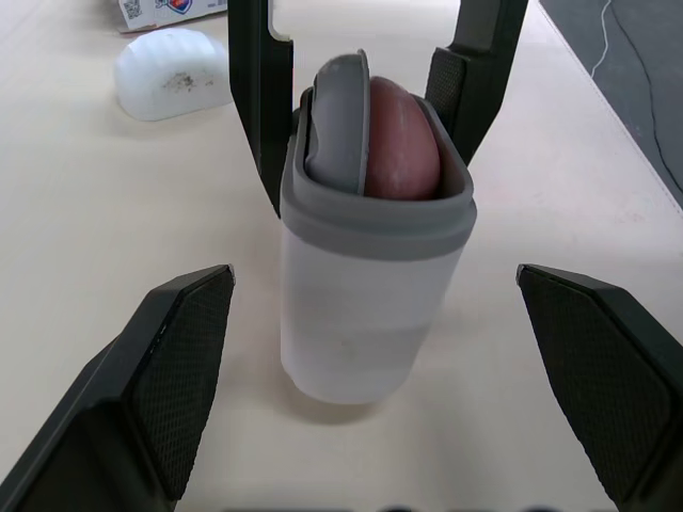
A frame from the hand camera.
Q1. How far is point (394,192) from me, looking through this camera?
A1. In camera coordinates, point (394,192) has a depth of 8.6 cm.

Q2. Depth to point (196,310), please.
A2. Judging by eye, point (196,310) is 7.9 cm from the camera.

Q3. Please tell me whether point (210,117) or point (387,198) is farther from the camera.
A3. Between point (210,117) and point (387,198), the one lying at greater depth is point (210,117).

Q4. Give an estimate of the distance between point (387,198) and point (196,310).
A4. From point (387,198) to point (196,310) it is 4.4 cm.

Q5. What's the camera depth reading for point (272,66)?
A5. The camera's distance to point (272,66) comes out to 10.6 cm.

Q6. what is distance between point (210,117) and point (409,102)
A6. The actual distance between point (210,117) and point (409,102) is close to 17.3 cm.

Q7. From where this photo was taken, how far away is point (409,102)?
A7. The depth of point (409,102) is 9.2 cm.

